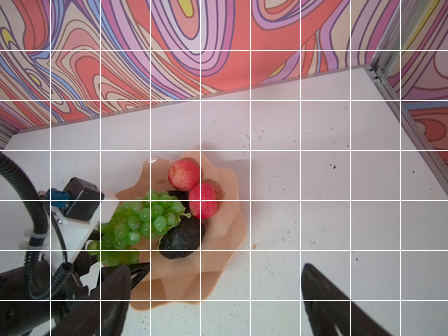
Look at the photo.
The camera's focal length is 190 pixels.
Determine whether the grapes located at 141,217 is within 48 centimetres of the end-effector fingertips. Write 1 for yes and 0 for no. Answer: 1
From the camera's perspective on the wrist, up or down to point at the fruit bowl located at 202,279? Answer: down
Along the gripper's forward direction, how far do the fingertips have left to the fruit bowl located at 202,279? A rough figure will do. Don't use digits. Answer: twelve centimetres
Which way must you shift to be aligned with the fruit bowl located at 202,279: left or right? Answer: left
